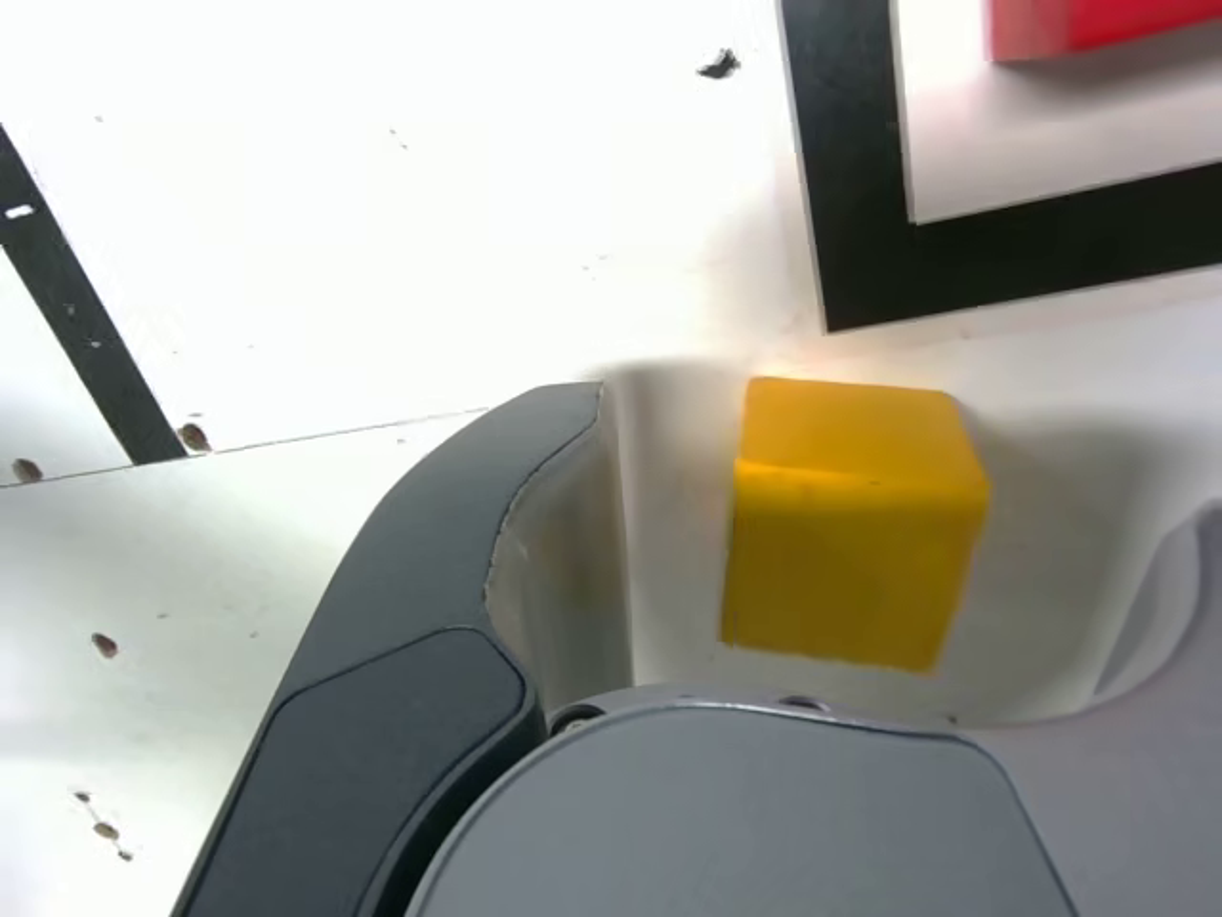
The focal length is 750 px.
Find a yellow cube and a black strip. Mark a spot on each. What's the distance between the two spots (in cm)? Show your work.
Yellow cube: at (860, 478), depth ≈ 12.1 cm
Black strip: at (41, 253), depth ≈ 18.2 cm
Offset across the image ≈ 18.9 cm
Depth offset = 18.2 − 12.1 = 6.1 cm
Distance = √(offset across the image² + depth offset²) = √(18.9² + 6.1²) = 19.9 cm
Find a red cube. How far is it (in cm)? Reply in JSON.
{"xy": [1072, 33], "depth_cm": 9.4}
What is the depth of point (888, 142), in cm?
13.2
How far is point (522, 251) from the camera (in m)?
0.156
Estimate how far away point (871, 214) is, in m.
0.138
